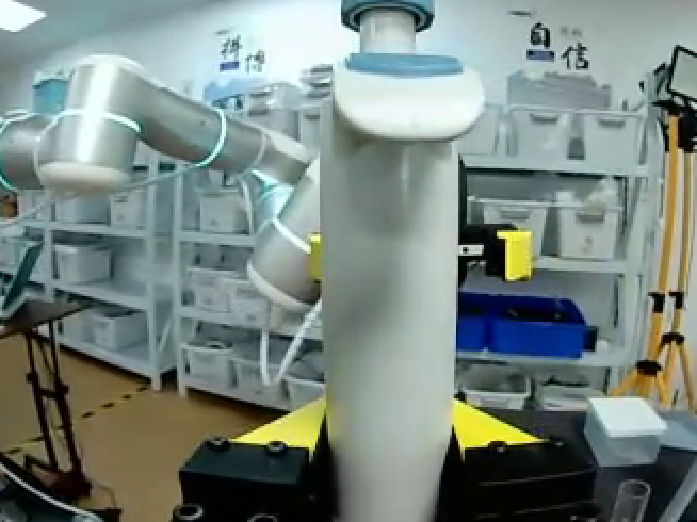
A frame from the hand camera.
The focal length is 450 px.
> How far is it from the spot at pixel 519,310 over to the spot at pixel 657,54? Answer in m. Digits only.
1.71
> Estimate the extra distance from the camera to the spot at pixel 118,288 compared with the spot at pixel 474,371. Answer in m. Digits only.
0.69
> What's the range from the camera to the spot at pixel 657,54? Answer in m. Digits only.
1.93
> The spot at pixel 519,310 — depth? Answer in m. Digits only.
2.18
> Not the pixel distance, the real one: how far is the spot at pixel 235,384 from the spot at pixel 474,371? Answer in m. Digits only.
1.27
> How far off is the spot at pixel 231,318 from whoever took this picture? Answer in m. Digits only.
2.27
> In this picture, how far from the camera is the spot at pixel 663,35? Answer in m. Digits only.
1.89
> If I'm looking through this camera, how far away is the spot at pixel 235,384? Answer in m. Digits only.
2.34
